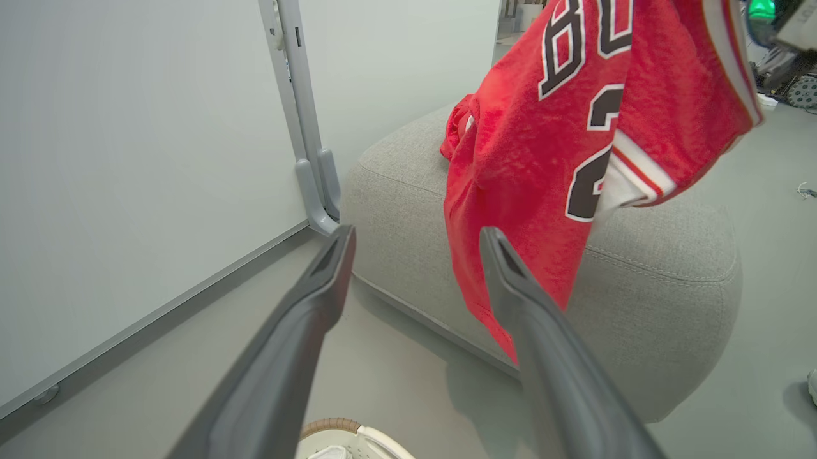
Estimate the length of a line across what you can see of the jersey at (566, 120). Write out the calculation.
Real size ≈ 14.3 cm
Edge pixels: (504, 56), (650, 206)
Apparent size = √((650 − 504)² + (206 − 56)²) = 209 px
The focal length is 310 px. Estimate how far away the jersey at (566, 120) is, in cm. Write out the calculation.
Depth = focal length × real size / apparent size = 310 × 14.3 / 209 = 21.2 cm
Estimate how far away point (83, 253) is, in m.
0.442
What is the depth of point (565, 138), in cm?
19.9
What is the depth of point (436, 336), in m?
0.607
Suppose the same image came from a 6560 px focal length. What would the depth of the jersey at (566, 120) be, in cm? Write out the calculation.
Depth = focal length × real size / apparent size = 6560 × 14.3 / 209 = 448.8 cm
